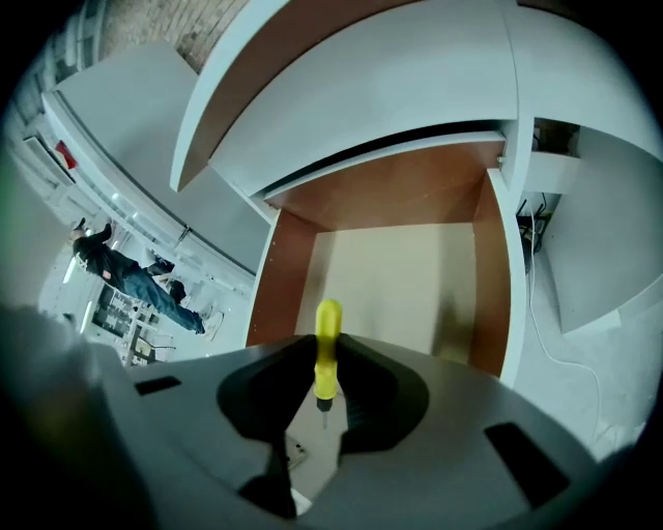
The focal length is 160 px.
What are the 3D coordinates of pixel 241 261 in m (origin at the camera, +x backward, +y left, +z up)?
(-0.576, 0.356, -0.009)

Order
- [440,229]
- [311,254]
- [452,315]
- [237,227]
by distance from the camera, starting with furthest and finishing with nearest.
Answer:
[237,227]
[311,254]
[440,229]
[452,315]

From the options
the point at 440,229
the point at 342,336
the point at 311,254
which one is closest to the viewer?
the point at 342,336

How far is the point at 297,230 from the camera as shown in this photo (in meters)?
0.284

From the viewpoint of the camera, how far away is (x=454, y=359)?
14.1 centimetres

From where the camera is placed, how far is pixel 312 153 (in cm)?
13.0

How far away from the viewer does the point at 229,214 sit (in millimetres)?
495

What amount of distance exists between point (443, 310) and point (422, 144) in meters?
0.185

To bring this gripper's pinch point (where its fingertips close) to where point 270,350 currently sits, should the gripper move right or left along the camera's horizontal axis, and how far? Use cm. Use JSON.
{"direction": "left", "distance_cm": 2.6}

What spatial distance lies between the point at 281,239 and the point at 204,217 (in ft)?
1.368

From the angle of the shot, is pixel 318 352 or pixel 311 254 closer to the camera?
pixel 318 352

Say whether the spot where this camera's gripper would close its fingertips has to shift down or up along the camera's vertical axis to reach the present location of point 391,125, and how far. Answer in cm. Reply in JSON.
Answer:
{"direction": "up", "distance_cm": 15.0}

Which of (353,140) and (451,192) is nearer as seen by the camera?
(353,140)

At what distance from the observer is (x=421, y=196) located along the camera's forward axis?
15.9 cm

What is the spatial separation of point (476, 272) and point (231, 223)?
671 millimetres

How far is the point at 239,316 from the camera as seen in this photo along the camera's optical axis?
1.135 meters

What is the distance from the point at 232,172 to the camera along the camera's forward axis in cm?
17.2

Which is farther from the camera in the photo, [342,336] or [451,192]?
[451,192]

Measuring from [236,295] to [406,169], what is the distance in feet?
4.315

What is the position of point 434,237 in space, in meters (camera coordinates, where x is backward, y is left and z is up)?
(-0.199, -0.148, 0.031)

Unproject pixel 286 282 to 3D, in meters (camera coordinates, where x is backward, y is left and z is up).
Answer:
(-0.265, 0.078, -0.040)

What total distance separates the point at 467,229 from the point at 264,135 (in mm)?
268

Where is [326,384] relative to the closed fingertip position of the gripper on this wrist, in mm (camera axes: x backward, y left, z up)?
(-1, -4, -50)

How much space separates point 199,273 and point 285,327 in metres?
0.943

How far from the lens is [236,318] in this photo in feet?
3.771

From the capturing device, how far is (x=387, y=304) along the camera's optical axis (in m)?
0.209

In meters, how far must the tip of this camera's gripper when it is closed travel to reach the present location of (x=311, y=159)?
0.154
